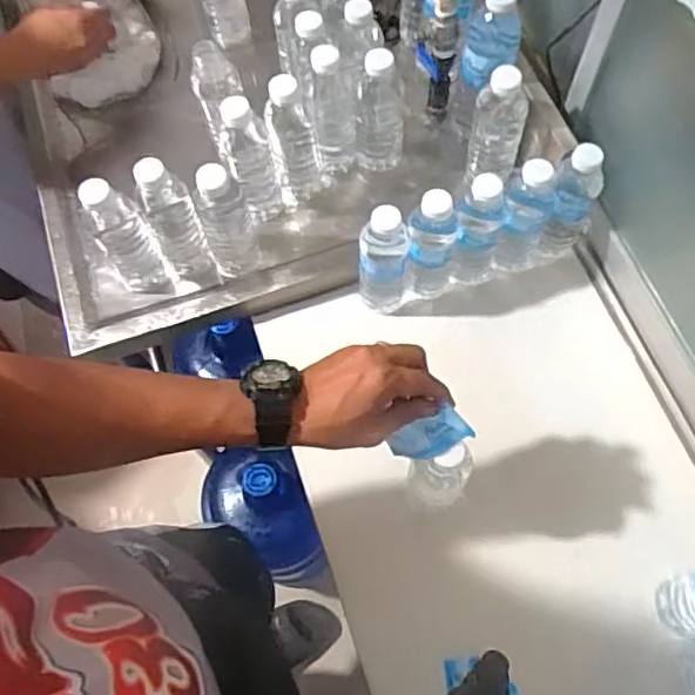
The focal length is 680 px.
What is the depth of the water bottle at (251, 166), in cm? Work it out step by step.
Edge pixels: (231, 96), (264, 222)
Actual span ≈ 15.2 cm
Span in pixels = sqrt((264 - 231)^2 + (222 - 96)^2) = 130 px
Depth = focal length * actual span / span in pixels = 680 * 15.2 / 130 = 79.5 cm
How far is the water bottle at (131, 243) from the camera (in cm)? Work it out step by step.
Edge pixels: (87, 179), (158, 294)
Actual span ≈ 14.9 cm
Span in pixels = sqrt((158 - 87)^2 + (294 - 179)^2) = 135 px
Depth = focal length * actual span / span in pixels = 680 * 14.9 / 135 = 75.1 cm
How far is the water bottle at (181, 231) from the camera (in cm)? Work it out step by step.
Edge pixels: (148, 156), (199, 288)
Actual span ≈ 15.9 cm
Span in pixels = sqrt((199 - 148)^2 + (288 - 156)^2) = 142 px
Depth = focal length * actual span / span in pixels = 680 * 15.9 / 142 = 76.1 cm
